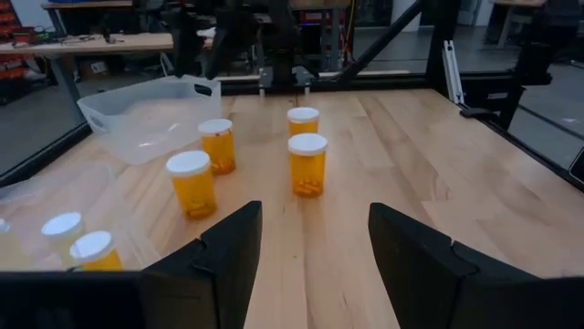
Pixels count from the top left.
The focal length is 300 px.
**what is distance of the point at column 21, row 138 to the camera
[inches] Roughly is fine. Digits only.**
98

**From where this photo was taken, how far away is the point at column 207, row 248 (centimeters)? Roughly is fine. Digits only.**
7

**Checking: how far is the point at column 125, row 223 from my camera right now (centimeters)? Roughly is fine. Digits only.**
33

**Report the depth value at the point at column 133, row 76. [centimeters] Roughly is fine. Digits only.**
352

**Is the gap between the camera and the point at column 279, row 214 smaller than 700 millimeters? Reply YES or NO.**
YES

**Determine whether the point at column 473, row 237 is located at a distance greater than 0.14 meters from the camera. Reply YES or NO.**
YES

